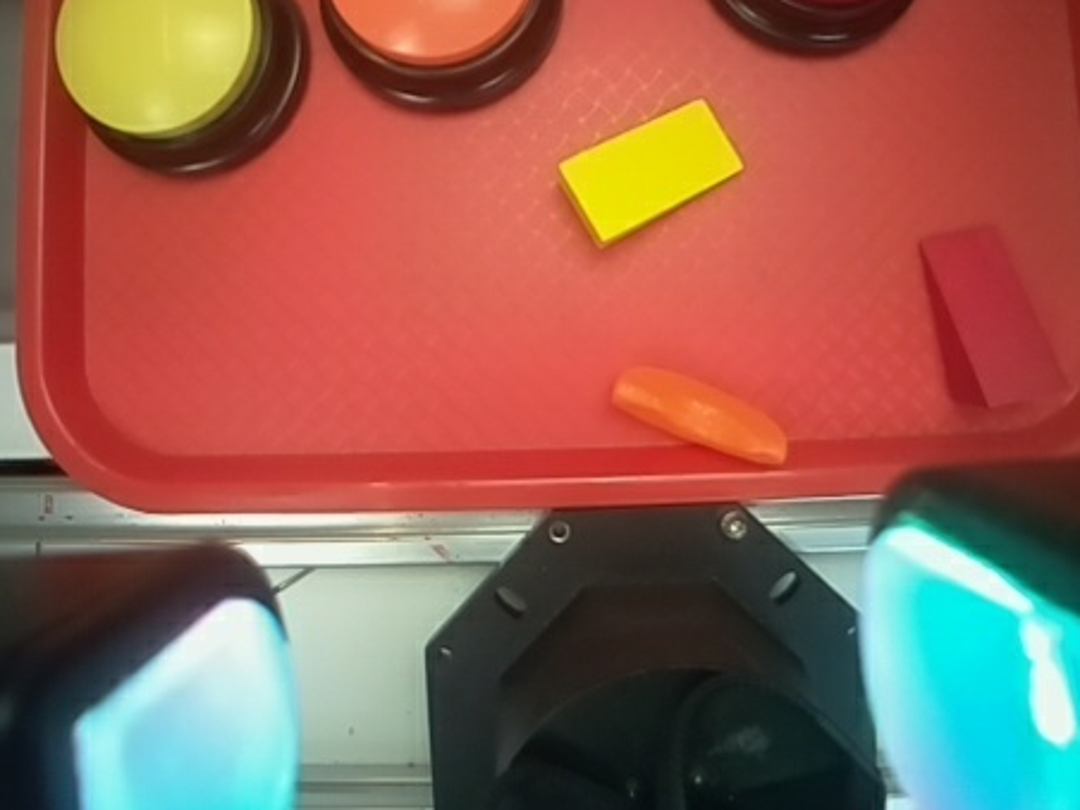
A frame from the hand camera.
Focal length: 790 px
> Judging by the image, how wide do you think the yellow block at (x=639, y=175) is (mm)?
30 mm
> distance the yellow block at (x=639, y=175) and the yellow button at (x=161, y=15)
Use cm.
Estimated: 16.8 cm.
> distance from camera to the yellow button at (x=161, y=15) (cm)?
25.3 cm.
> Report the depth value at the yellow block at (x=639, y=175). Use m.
I'd say 0.269 m.
